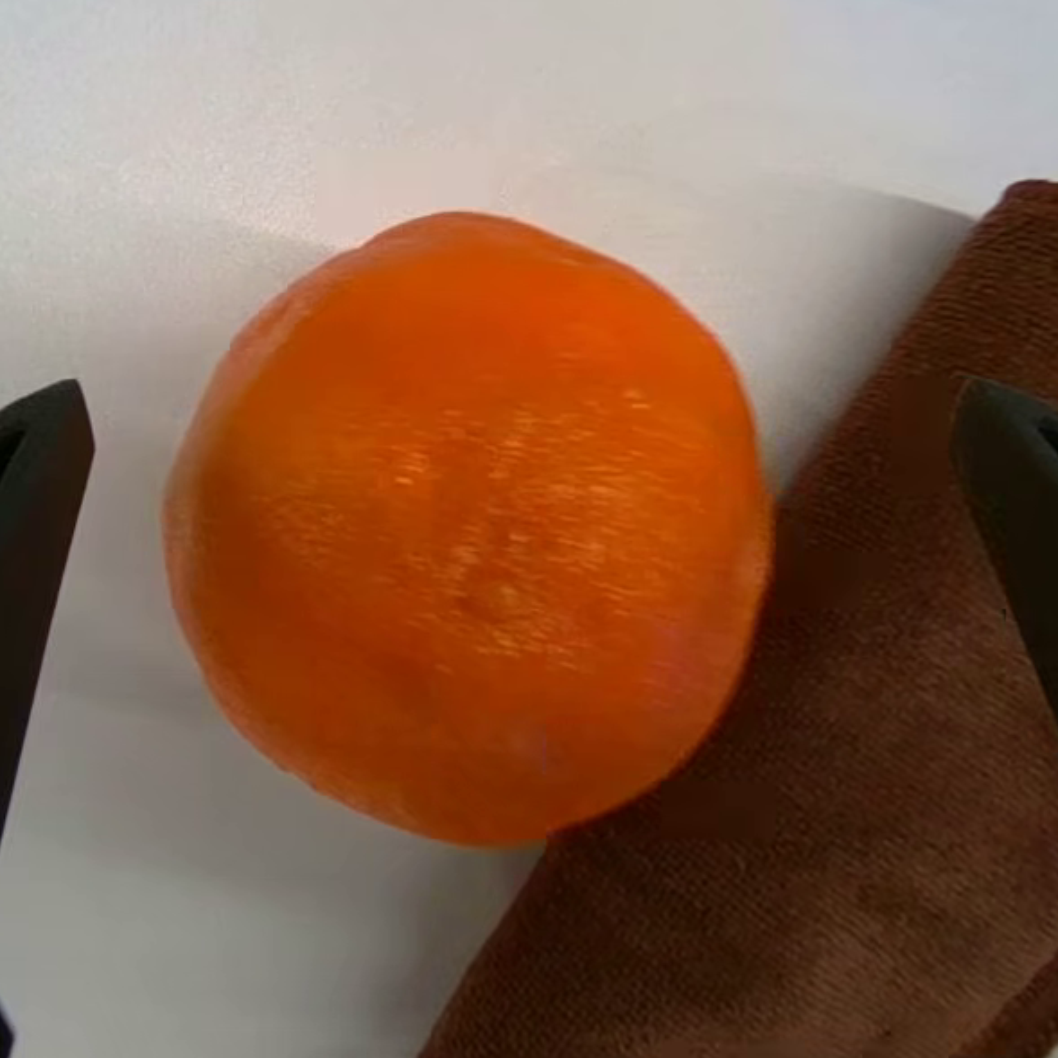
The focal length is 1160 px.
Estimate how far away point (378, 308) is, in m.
0.12
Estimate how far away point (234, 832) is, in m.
0.18
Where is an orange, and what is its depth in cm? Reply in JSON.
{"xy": [467, 525], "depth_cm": 11.3}
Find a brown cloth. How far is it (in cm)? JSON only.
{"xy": [841, 906], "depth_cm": 15.8}
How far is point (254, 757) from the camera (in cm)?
18.4
